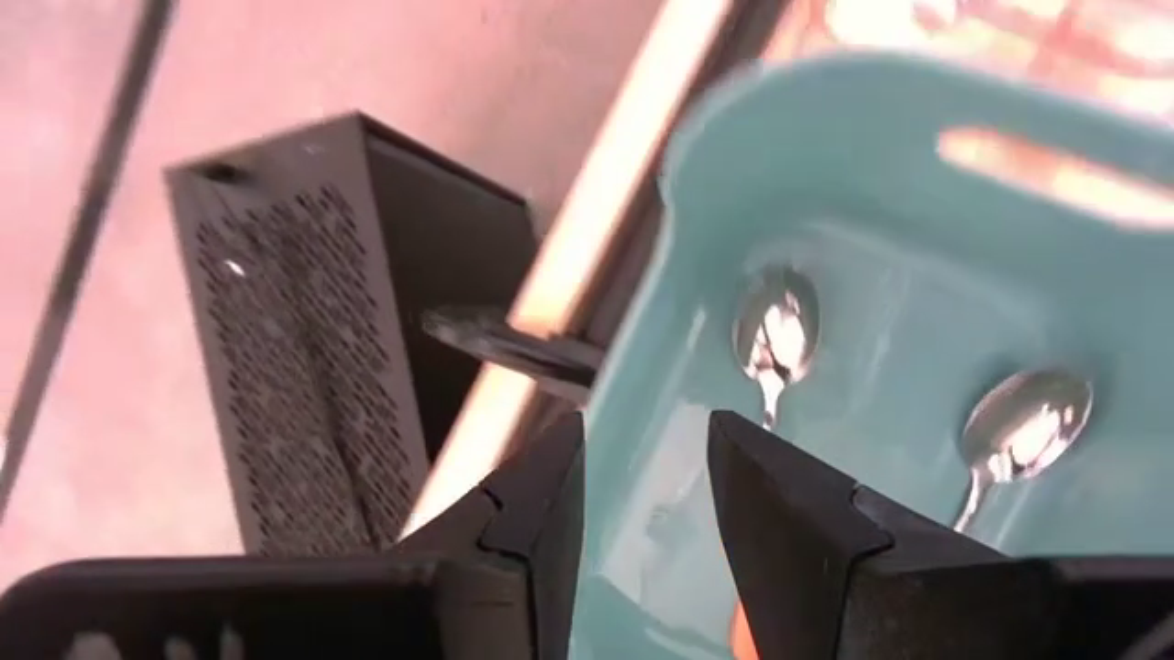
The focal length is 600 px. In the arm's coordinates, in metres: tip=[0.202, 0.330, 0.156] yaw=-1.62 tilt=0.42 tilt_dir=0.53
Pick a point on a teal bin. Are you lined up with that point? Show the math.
Teal bin: pixel (980, 281)
Spot straight below the gripper: (700, 378)
Offset right in the image ≈ 0.106 m
Offset up in the image ≈ 0.039 m
Image right, in the arm's axes = (cos(yaw), sin(yaw)) = (cos(-1.62), sin(-1.62)) = (-0.049, -0.999)
Image up, in the arm's axes = (-sin(yaw), cos(yaw)) = (0.999, -0.049)
Move = offset right · image right + offset up · image up = 0.106 · (-0.049, -0.999) + 0.039 · (0.999, -0.049) = (0.034, -0.108) m
Target = tip + move = (0.202, 0.330) + (0.034, -0.108) = (0.236, 0.222) m
Length of the move = √(0.034² + (-0.108)²) = 0.113 m
Lined up (within 0.02 m)? 0.113 ≥ 0.02, so no
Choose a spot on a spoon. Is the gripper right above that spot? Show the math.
Spoon: pixel (1030, 418)
Spot straight below the gripper: (700, 378)
Offset right in the image ≈ 0.119 m
Offset up in the image ≈ -0.011 m
Image right, in the arm's axes = (cos(yaw), sin(yaw)) = (cos(-1.62), sin(-1.62)) = (-0.049, -0.999)
Image up, in the arm's axes = (-sin(yaw), cos(yaw)) = (0.999, -0.049)
Move = offset right · image right + offset up · image up = 0.119 · (-0.049, -0.999) + (-0.011) · (0.999, -0.049) = (-0.017, -0.118) m
Target = tip + move = (0.202, 0.330) + (-0.017, -0.118) = (0.185, 0.212) m
Length of the move = √((-0.017)² + (-0.118)²) = 0.119 m
Lined up (within 0.02 m)? 0.119 ≥ 0.02, so no
